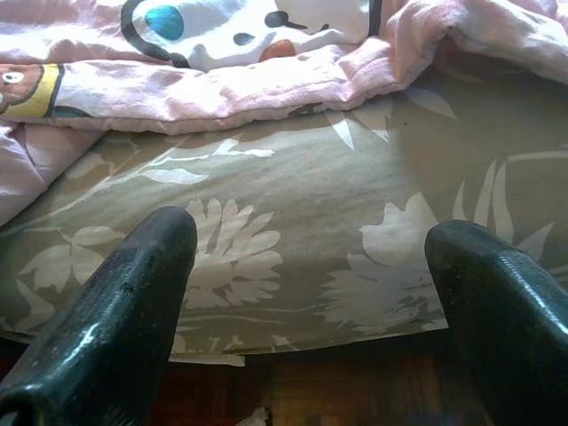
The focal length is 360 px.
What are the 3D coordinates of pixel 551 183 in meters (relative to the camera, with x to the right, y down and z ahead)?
(0.159, -0.017, 0.214)

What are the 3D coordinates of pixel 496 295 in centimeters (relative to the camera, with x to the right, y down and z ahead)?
(4.1, 1.6, 6.9)

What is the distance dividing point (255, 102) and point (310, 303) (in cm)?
15.3

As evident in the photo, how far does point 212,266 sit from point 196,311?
63mm

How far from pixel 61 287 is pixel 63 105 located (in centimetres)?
13.4

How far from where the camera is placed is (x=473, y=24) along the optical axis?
18.8 cm

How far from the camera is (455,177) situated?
0.735 feet

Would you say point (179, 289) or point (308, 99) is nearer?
point (179, 289)

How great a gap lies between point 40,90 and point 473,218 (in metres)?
0.301

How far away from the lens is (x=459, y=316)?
0.085 meters

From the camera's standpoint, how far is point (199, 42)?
0.905ft

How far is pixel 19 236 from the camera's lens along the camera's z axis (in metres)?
0.265

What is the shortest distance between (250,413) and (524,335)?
59.7 cm

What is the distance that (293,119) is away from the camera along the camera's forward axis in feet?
0.820

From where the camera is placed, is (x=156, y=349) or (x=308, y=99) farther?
(x=308, y=99)

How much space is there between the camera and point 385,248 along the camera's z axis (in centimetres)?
23.1

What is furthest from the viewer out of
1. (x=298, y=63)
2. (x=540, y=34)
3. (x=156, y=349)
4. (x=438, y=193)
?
(x=298, y=63)

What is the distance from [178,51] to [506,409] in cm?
28.4

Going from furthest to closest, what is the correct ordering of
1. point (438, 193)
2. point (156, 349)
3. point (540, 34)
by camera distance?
point (438, 193), point (540, 34), point (156, 349)

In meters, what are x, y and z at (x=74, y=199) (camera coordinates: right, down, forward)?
(-0.155, -0.009, 0.261)

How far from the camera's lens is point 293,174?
240 mm

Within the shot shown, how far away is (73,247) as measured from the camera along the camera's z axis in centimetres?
26.0
